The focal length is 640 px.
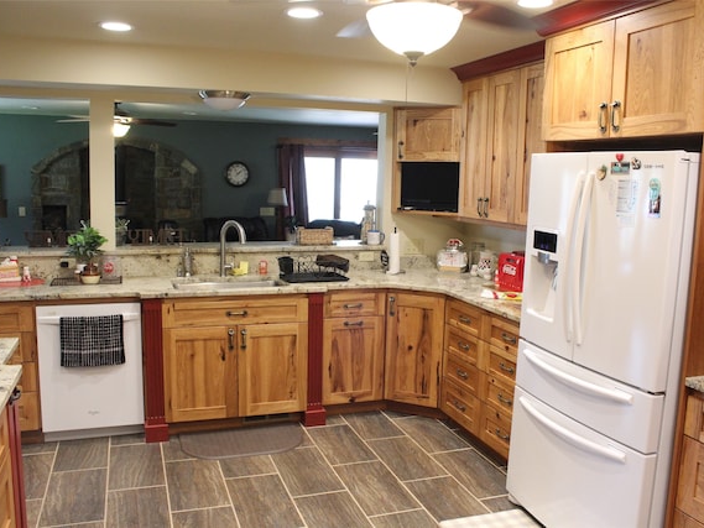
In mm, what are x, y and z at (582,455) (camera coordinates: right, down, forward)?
(928, 773, 2568)

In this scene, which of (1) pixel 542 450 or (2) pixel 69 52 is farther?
(2) pixel 69 52

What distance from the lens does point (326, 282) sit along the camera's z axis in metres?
4.02

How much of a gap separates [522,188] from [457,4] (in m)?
1.60

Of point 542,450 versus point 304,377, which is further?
point 304,377

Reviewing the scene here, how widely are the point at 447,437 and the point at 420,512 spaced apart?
2.90ft

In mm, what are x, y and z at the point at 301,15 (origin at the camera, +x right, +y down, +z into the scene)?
(-228, -1118, 2875)

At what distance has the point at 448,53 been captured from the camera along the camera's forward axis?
3696 millimetres

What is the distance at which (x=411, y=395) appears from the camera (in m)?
4.11

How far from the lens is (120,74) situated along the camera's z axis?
364 centimetres

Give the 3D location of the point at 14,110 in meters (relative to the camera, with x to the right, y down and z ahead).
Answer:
(-4.32, -1.96, 8.21)

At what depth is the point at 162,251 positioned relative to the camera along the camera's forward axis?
4.18m

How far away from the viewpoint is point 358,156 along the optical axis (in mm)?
9898

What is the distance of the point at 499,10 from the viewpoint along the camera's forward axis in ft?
8.75

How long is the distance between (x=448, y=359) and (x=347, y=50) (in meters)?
1.93

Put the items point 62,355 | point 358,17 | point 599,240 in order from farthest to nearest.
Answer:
point 62,355
point 358,17
point 599,240

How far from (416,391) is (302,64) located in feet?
7.09

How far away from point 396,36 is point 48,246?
3342 mm

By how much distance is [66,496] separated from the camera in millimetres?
3090

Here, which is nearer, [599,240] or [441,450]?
[599,240]

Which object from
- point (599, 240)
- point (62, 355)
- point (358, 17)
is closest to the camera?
point (599, 240)

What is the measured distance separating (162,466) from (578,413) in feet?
7.10

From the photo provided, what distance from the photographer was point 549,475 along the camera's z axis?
2778 mm
